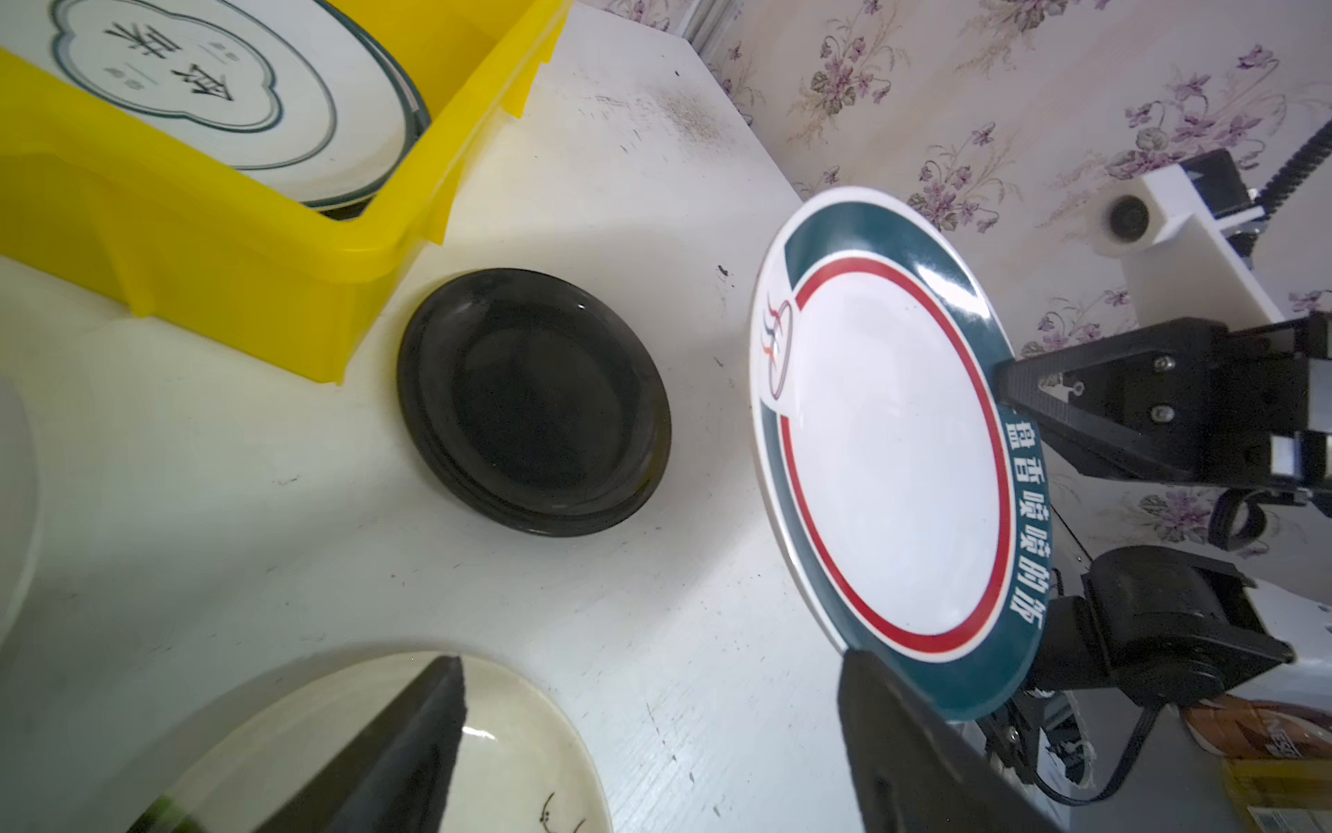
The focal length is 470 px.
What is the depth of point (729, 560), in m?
0.29
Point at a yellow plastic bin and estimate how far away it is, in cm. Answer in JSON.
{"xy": [216, 238], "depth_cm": 13.9}
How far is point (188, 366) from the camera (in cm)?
18.4
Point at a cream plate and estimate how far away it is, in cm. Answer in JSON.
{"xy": [505, 750], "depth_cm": 18.3}
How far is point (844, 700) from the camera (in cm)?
9.4
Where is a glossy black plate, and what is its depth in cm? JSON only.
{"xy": [533, 400], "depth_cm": 25.8}
